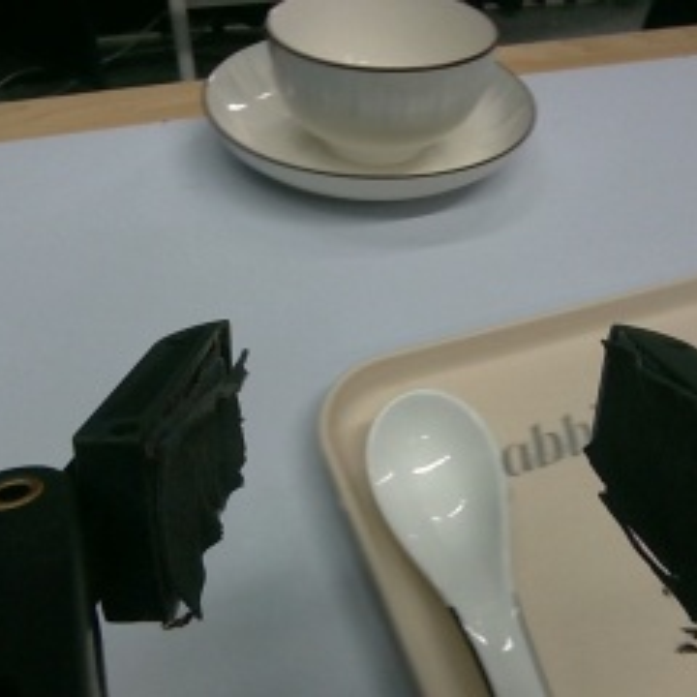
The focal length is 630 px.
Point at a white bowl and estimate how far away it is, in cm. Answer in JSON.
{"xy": [376, 85], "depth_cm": 27.5}
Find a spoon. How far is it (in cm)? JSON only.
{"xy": [431, 454], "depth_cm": 20.3}
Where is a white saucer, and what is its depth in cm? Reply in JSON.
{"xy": [239, 108], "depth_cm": 35.3}
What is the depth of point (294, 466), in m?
0.216
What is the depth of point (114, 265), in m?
0.283
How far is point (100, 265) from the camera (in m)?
0.283
